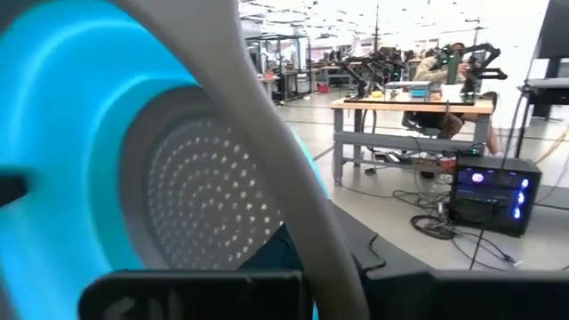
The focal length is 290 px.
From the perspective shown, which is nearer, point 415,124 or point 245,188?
point 245,188

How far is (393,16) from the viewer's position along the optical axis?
125.01 inches

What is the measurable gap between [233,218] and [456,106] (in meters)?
2.524

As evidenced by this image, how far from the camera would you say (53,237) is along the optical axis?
0.513 feet

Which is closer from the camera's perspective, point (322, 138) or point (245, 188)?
point (245, 188)

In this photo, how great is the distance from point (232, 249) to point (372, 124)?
333.4 cm

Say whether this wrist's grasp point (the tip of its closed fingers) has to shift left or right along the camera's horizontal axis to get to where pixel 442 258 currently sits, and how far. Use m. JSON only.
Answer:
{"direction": "right", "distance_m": 0.992}

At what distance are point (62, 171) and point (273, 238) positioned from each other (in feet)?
0.478

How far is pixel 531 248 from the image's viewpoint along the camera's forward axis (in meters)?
1.865

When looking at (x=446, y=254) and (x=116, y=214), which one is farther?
(x=446, y=254)

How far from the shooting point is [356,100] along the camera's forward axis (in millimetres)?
2756

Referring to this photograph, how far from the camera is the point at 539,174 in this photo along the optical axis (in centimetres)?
186.7

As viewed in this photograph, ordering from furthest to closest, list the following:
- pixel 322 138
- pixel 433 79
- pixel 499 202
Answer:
1. pixel 322 138
2. pixel 433 79
3. pixel 499 202

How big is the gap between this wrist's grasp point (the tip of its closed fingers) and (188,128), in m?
0.089

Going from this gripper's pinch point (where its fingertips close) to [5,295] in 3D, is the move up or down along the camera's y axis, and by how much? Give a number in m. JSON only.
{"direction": "down", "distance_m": 0.047}

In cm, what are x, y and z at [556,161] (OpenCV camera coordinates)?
(262.1, -0.1, 274.0)

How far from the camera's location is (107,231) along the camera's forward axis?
0.172 m

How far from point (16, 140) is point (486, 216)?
255.4 centimetres

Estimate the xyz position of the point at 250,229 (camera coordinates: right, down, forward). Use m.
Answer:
(-0.018, 0.036, 0.150)

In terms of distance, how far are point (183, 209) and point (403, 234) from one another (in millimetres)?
2189

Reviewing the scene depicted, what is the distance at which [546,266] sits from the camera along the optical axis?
5.632 feet

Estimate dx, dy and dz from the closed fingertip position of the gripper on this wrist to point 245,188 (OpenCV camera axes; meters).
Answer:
(-0.031, -0.005, 0.040)

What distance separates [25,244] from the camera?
147 millimetres

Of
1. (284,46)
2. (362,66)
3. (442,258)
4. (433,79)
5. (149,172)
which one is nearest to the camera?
(149,172)

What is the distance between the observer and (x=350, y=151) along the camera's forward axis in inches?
121.20

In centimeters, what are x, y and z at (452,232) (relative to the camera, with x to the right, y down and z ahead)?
(120.4, 51.3, 205.8)

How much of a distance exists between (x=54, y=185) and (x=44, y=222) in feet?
0.068
